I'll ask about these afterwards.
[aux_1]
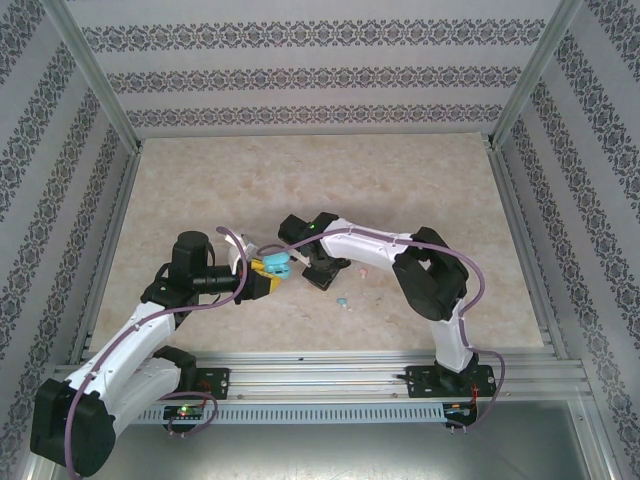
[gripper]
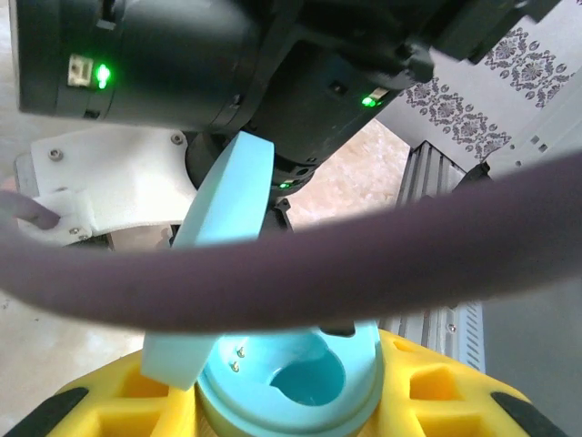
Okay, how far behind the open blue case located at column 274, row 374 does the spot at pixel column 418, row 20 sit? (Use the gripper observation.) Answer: ~0.022 m
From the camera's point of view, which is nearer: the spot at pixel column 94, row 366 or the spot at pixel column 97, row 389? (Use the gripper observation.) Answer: The spot at pixel column 97, row 389
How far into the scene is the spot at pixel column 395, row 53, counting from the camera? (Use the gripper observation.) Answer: ~0.116 m
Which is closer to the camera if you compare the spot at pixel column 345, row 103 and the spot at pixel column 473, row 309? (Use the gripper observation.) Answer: The spot at pixel column 345, row 103
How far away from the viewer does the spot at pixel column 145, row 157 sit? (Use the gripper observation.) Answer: ~0.169 m
